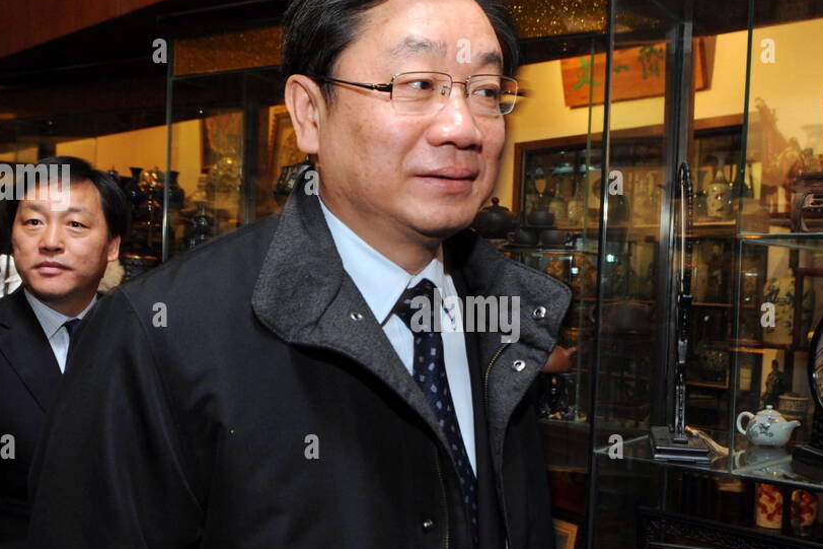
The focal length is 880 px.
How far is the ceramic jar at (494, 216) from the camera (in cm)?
303.1
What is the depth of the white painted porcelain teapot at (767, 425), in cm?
210.9
